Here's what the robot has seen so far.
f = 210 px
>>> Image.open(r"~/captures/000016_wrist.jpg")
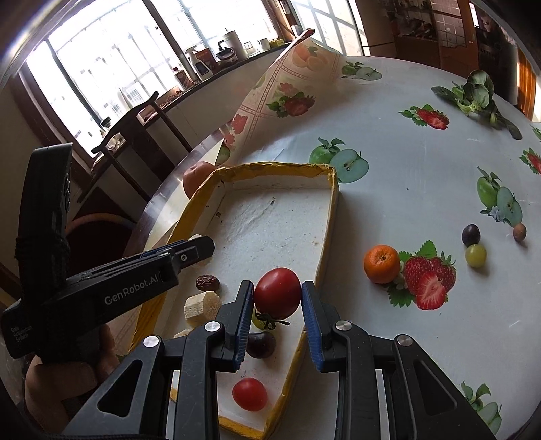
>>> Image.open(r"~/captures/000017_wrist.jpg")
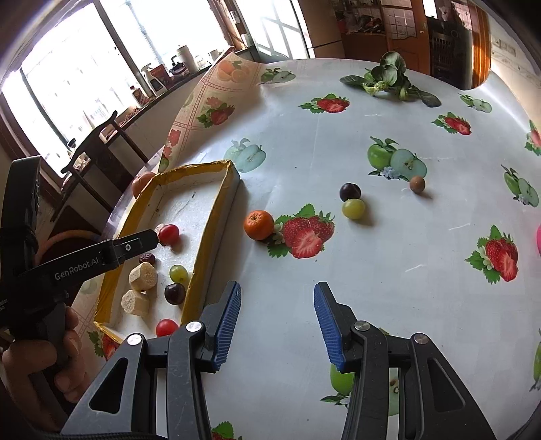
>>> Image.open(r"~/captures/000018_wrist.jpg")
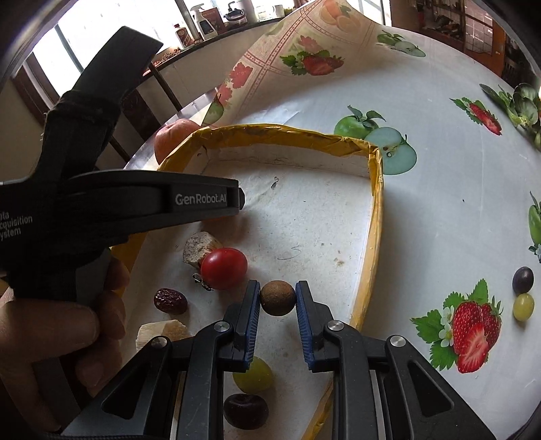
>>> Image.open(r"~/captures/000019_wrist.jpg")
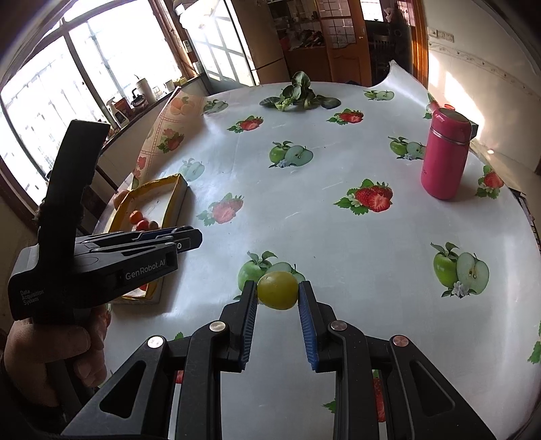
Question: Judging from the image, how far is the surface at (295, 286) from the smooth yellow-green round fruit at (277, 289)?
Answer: Somewhere around 1.1 cm.

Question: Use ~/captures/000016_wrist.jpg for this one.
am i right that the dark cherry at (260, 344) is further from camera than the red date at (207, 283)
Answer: no

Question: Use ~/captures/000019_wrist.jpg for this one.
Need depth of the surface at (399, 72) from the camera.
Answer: Its depth is about 37.0 cm.

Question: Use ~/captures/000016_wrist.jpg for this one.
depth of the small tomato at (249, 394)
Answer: The depth is 13.5 cm.

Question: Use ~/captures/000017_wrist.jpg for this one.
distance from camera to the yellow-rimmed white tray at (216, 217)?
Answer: It's about 25.5 cm away.

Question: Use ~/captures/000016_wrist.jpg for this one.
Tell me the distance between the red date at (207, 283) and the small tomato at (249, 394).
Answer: I get 13.2 cm.

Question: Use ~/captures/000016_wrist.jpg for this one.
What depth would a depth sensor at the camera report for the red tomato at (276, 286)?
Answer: It's about 11.7 cm away.

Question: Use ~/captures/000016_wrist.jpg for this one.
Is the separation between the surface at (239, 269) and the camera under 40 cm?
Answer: yes

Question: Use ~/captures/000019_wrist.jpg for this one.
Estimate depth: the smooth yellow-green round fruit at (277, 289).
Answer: That's 11.7 cm.

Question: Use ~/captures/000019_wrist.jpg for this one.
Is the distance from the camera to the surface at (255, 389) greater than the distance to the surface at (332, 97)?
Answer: no

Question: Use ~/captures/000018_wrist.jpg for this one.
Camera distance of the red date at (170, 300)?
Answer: It's about 13.9 cm away.

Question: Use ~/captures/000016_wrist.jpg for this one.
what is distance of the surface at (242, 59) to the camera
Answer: I'd estimate 100.4 cm.

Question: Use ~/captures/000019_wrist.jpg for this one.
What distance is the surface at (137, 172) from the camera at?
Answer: Looks like 51.2 cm.

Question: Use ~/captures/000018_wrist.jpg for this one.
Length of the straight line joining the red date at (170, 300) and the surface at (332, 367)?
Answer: It comes to 12.7 cm.

